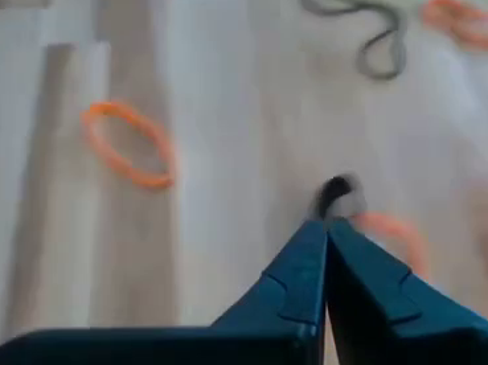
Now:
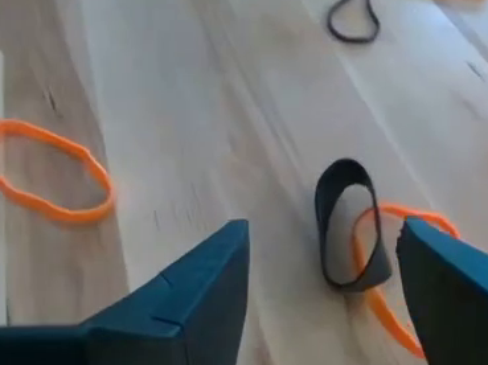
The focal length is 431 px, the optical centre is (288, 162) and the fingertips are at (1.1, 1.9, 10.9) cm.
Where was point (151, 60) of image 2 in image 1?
[217, 66]
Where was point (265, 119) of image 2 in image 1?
[294, 130]
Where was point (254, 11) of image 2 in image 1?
[302, 37]
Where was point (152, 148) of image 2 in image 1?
[209, 139]
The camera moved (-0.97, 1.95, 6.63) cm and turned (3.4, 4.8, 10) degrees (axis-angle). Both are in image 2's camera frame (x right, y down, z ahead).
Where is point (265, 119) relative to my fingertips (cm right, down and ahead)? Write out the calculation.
In image 1: (294, 130)
Lens distortion: small
Corrected for the turn = (294, 130) rotated by (-3.4, -4.8, -10) degrees = (255, 158)
Parallax in y = 158 - 119 = 39 px
Pixels from centre = 158 - 162 = -4 px
Depth = (focal length * move down - pixels from centre * move ahead) / parallax = (431 * 1.95 - (-4) * 6.63) / 39 = (840.45 - (-26.52)) / 39 = 866.97 / 39 = 22.2 cm
Right of the camera = (x - centre x) * depth / focal length = (265 - 288) * 22.2 / 431 = -1.2 cm
Down from the camera = (y - centre y) * depth / focal length = (119 - 162) * 22.2 / 431 = -2.2 cm
From the fingertips = (right, down, depth) - fingertips = (-1.2, -2.2, 22.2) - (1.1, 1.9, 10.9) = (-2.3, -4.1, 11.3) cm
Is that point where the fingertips would close? no
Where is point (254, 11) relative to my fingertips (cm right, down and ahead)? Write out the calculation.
In image 1: (302, 37)
Lens distortion: small
Corrected for the turn = (302, 37) rotated by (-3.4, -4.8, -10) degrees = (247, 66)
Parallax in y = 66 - 11 = 55 px
Pixels from centre = 66 - 162 = -96 px
Depth = (focal length * move down - pixels from centre * move ahead) / parallax = (431 * 1.95 - (-96) * 6.63) / 55 = (840.45 - (-636.48)) / 55 = 1476.93 / 55 = 26.9 cm
Right of the camera = (x - centre x) * depth / focal length = (254 - 288) * 26.9 / 431 = -2.1 cm
Down from the camera = (y - centre y) * depth / focal length = (11 - 162) * 26.9 / 431 = -9.4 cm
From the fingertips = (right, down, depth) - fingertips = (-2.1, -9.4, 26.9) - (1.1, 1.9, 10.9) = (-3.2, -11.3, 16.0) cm
Is that point where the fingertips would close? no
